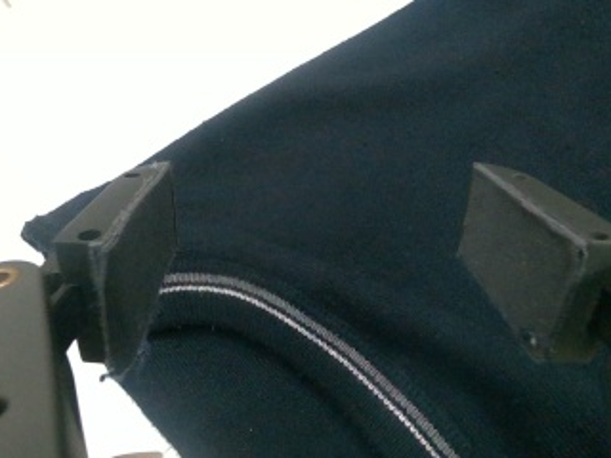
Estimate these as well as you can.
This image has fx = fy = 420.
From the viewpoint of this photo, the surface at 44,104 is 0.267 meters away.
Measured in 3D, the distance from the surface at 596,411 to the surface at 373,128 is 0.157 meters.
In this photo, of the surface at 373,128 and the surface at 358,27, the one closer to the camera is the surface at 373,128.
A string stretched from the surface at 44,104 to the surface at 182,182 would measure 0.136 meters.
